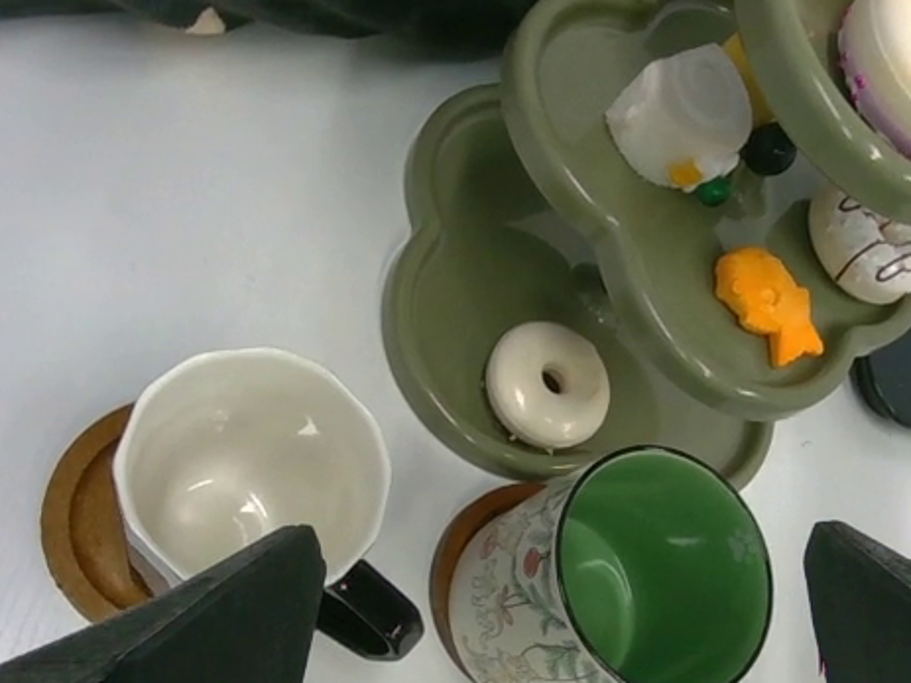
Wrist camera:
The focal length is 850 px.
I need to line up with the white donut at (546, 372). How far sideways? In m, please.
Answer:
left 0.011
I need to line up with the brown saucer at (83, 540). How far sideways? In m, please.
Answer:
left 0.193
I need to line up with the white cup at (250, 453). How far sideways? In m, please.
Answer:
left 0.128
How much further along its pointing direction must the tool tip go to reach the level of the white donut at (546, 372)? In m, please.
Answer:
0.232
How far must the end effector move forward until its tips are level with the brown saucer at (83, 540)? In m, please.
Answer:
0.103
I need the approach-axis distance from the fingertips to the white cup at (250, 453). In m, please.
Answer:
0.133
